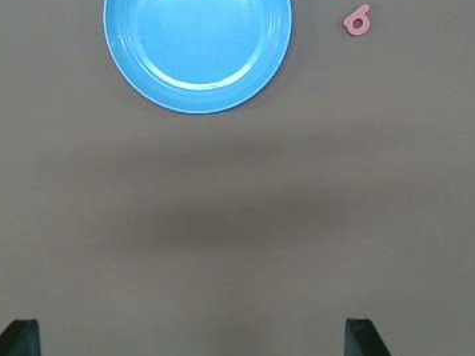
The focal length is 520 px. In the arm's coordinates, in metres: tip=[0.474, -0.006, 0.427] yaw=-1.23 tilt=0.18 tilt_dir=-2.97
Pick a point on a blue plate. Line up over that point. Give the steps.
Blue plate: at (198, 3)
Spot straight below the gripper: (228, 90)
Error right in the picture: about -0.031 m
Error up in the picture: about 0.095 m
Picture right, in the arm's axes = (cos(yaw), sin(yaw)) = (cos(-1.23), sin(-1.23)) = (0.334, -0.942)
Picture up, in the arm's axes = (-sin(yaw), cos(yaw)) = (0.942, 0.334)
Move = error right * picture right + error up * picture up = -0.031 * (0.334, -0.942) + 0.095 * (0.942, 0.334) = (0.079, 0.061) m
Goal = tip + move = (0.474, -0.006) + (0.079, 0.061) = (0.553, 0.055) m
Distance to move = sqrt(0.079^2 + 0.061^2) = 0.100 m
Already lined up (within 0.02 m)? 0.100 >= 0.02, so no
